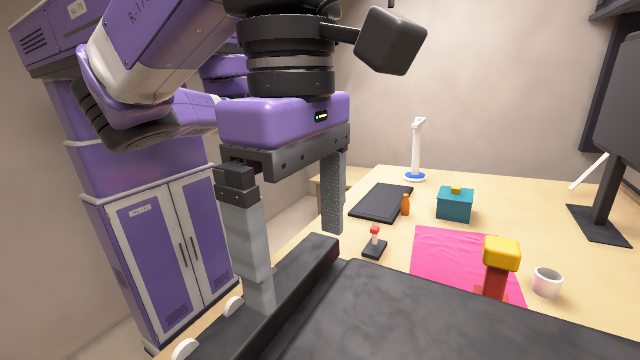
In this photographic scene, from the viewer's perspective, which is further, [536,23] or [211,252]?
[536,23]

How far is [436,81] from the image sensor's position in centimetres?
206.4

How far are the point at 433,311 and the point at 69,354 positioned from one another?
1.987 meters

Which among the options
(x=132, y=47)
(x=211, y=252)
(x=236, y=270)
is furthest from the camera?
(x=211, y=252)

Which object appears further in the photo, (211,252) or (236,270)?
(211,252)

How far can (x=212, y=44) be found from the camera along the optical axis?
0.223 m

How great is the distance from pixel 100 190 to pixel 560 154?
2699 millimetres

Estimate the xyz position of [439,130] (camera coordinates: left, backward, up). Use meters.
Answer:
(-1.032, -2.173, 0.428)

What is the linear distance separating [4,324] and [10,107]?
0.983 metres

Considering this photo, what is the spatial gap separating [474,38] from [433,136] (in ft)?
2.507

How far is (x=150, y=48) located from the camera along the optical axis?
0.202 m

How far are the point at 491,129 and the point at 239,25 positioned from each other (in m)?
2.321

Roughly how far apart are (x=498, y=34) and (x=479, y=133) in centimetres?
70.0

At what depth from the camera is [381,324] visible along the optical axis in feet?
1.025

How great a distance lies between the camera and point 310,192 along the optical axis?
3.163 metres

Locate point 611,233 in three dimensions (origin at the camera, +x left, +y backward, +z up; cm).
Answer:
(-98.4, -85.0, -18.1)

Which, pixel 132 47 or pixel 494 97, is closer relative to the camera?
pixel 132 47

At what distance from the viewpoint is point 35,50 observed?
2.325 feet

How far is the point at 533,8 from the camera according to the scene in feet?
5.402

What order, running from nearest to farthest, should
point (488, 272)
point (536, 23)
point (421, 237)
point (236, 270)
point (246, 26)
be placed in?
point (246, 26), point (236, 270), point (488, 272), point (421, 237), point (536, 23)

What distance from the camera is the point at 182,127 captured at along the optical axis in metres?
0.431

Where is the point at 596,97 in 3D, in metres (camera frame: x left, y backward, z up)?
(-1.750, -1.592, 0.522)

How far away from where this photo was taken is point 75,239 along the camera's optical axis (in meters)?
1.328
